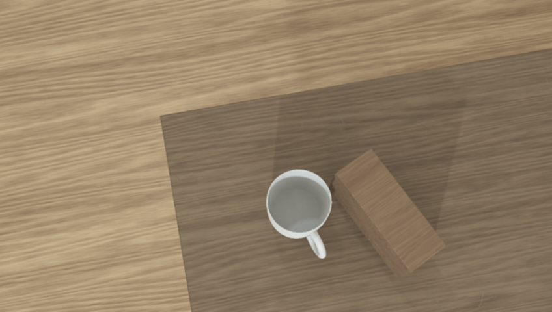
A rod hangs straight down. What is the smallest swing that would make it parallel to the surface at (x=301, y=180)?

4°

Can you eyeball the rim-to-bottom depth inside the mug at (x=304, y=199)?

9 centimetres

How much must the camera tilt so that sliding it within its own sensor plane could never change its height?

14°

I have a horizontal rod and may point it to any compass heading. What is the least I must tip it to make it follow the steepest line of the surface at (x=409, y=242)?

0°

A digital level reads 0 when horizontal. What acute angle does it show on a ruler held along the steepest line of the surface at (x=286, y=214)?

0°

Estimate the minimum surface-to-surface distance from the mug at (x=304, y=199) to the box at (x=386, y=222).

2 centimetres

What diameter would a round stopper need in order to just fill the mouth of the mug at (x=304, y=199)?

9 centimetres

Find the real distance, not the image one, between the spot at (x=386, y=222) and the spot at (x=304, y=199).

15 centimetres

